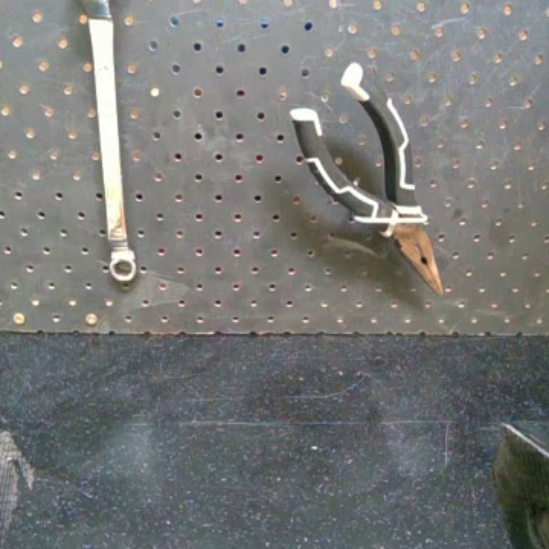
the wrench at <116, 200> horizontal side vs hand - Left
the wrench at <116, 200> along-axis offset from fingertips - 0.23m
